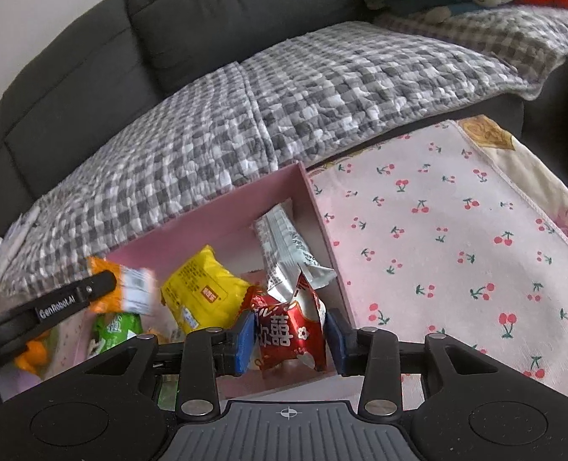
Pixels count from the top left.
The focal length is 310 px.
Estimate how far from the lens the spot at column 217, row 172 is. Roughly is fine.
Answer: 33cm
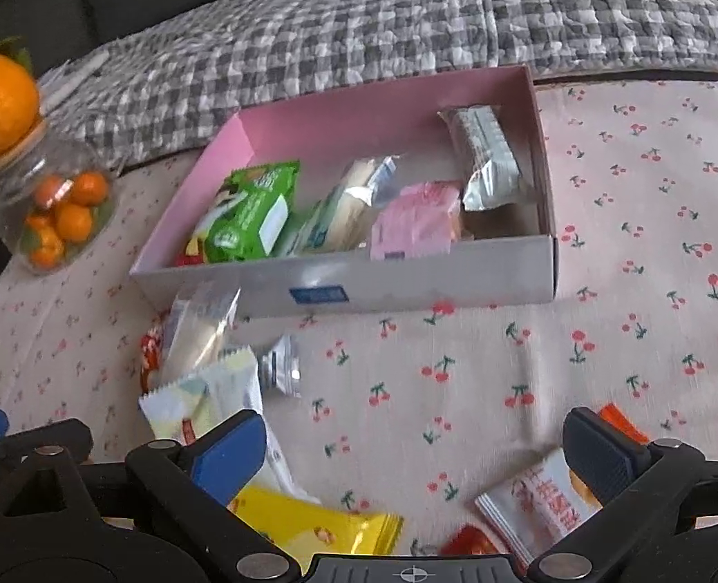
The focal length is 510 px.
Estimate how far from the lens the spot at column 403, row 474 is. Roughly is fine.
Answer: 21cm
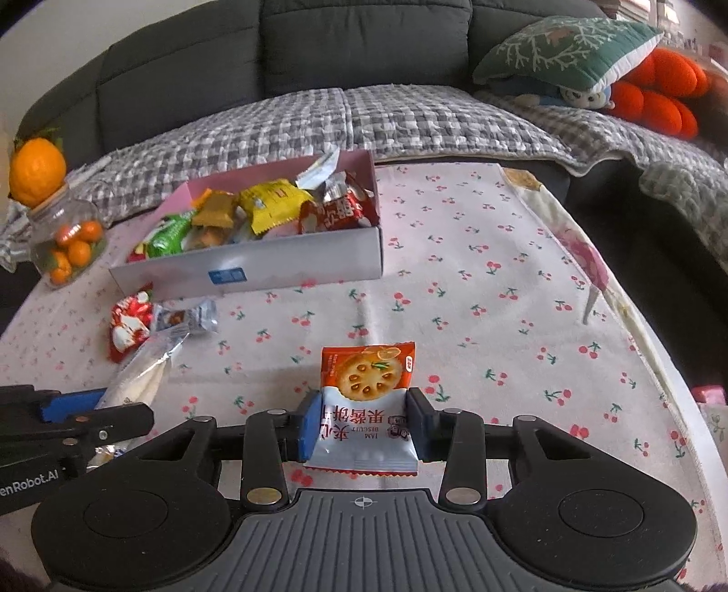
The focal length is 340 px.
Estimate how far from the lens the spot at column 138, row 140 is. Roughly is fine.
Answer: 74cm
